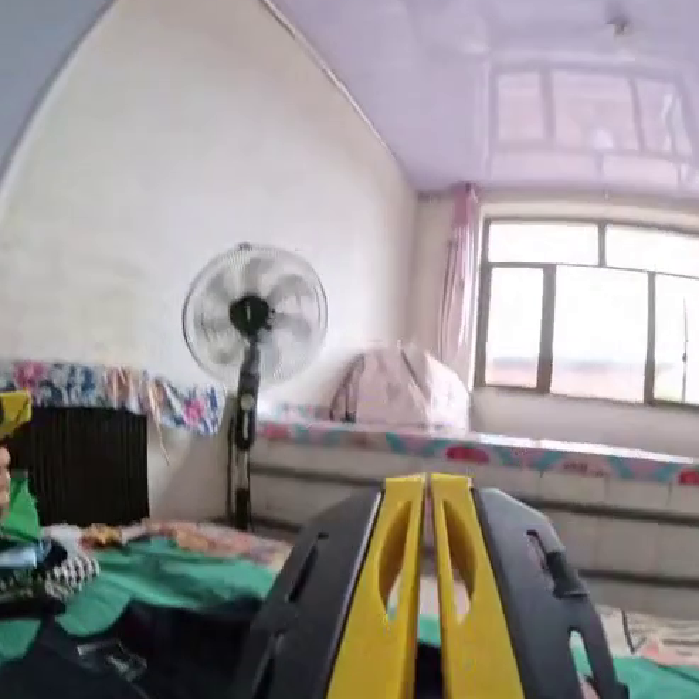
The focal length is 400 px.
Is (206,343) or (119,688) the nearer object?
(119,688)

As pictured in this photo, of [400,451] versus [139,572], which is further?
[400,451]

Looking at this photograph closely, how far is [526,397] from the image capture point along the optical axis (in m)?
3.91

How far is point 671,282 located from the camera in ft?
11.77

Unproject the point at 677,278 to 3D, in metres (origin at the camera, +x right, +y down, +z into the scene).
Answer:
(3.471, -1.088, 3.565)

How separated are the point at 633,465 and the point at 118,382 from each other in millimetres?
2174

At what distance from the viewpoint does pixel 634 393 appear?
352.9 cm

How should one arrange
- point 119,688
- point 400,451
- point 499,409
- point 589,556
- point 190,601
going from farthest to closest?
point 499,409, point 400,451, point 589,556, point 190,601, point 119,688

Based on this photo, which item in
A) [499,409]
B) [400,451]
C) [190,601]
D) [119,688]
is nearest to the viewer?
[119,688]

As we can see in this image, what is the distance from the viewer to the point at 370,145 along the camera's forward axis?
12.926 ft

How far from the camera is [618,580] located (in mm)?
1181

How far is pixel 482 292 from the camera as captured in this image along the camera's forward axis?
452.5 centimetres

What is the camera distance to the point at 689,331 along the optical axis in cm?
337.3

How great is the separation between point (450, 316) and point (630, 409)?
84.00 inches

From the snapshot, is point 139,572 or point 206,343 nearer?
point 139,572

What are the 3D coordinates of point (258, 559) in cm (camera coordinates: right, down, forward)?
(-31.5, 63.4, 114.8)

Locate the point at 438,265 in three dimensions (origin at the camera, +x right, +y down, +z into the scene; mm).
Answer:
(976, -987, 4617)

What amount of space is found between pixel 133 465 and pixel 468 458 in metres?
1.48

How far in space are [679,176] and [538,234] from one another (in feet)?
5.78

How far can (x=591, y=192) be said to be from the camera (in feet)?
13.52

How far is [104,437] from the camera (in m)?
1.55

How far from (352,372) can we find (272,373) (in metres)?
1.78

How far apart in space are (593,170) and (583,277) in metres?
1.21
